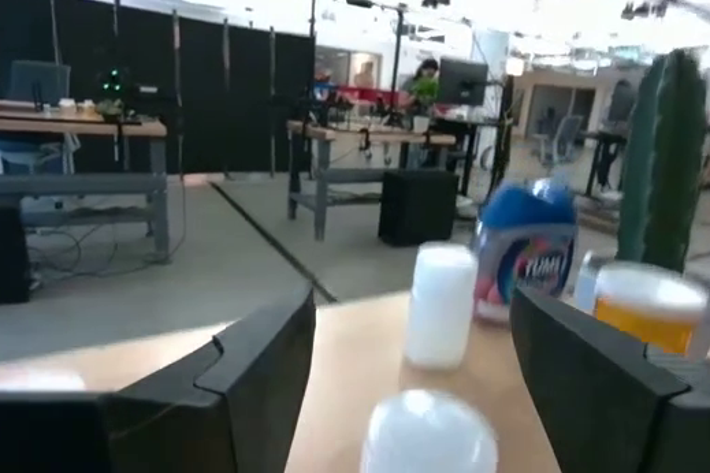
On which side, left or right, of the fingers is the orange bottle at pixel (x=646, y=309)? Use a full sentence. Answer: The lateral correction needed for the orange bottle at pixel (x=646, y=309) is to the right.
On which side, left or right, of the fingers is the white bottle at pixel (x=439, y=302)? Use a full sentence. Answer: The lateral correction needed for the white bottle at pixel (x=439, y=302) is to the right.
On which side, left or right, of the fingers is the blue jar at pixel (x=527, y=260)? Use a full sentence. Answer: The lateral correction needed for the blue jar at pixel (x=527, y=260) is to the right.
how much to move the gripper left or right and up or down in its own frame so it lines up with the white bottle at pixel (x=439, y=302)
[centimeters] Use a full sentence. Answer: To center the white bottle at pixel (x=439, y=302) on the tool axis, the gripper moves 1.9 centimeters right and 5.6 centimeters down.
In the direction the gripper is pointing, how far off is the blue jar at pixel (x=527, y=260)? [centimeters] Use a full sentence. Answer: In the pointing direction, the distance still to close between the jaws and the blue jar at pixel (x=527, y=260) is 15.5 centimeters.
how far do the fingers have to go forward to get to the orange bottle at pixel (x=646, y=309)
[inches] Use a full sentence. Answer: The forward offset of the orange bottle at pixel (x=646, y=309) from the gripper's fingertips along the approach axis is 2.9 inches.
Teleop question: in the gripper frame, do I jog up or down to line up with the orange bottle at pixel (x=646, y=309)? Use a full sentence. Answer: To aim directly at the orange bottle at pixel (x=646, y=309), the end effector must shift, in its own frame, down.
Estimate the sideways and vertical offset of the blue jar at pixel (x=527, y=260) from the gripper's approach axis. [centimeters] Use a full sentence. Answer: The sideways and vertical offset from the gripper's axis to the blue jar at pixel (x=527, y=260) is 7.9 centimeters right and 5.5 centimeters down.
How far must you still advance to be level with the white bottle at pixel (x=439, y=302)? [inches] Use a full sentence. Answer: Counting only the direction the gripper points, the white bottle at pixel (x=439, y=302) is ahead of the jaw tips by 4.1 inches.
